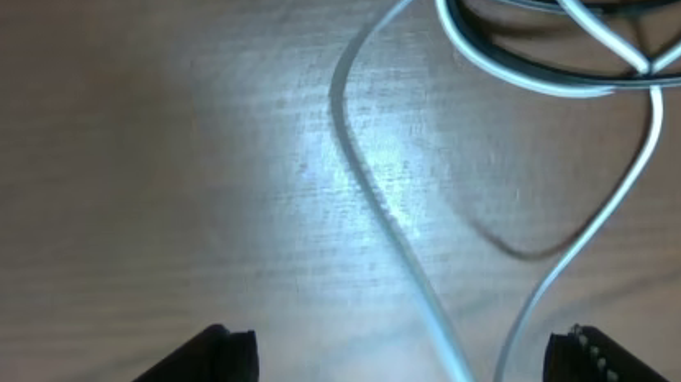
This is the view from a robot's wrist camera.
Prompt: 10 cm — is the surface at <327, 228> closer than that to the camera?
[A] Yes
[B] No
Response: B

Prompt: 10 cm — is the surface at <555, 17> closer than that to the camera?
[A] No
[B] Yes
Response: A

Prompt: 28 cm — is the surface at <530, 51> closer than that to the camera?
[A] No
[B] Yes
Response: B

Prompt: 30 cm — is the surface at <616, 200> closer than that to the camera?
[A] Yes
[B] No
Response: A

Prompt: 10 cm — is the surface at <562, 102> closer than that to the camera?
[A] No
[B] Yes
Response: A

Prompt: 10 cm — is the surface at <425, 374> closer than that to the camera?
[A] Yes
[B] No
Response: B

